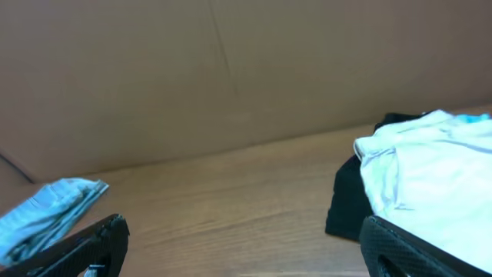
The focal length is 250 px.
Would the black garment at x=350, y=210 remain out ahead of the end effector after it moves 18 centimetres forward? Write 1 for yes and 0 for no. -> 1
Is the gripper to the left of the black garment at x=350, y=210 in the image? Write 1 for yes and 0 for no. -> 1
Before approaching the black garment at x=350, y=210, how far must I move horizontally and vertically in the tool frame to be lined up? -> right: 18.8 centimetres, down: 22.9 centimetres
